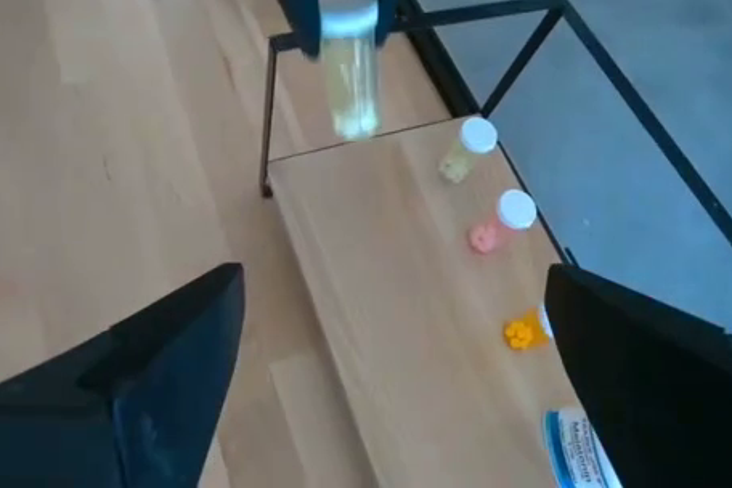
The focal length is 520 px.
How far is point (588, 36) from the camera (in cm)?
177.9
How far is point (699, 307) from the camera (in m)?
1.354
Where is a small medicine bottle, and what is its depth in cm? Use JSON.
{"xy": [349, 12], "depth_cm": 20.4}
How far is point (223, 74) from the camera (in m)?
0.484
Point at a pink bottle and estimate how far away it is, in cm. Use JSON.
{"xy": [512, 217], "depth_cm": 34.4}
